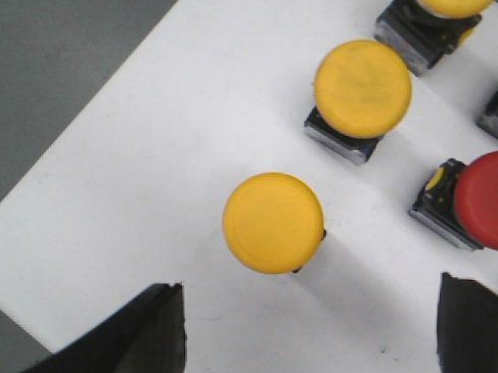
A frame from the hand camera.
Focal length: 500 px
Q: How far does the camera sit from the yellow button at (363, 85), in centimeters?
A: Roughly 19.1 cm.
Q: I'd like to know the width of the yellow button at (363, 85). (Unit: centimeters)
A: Something like 3.7 cm.
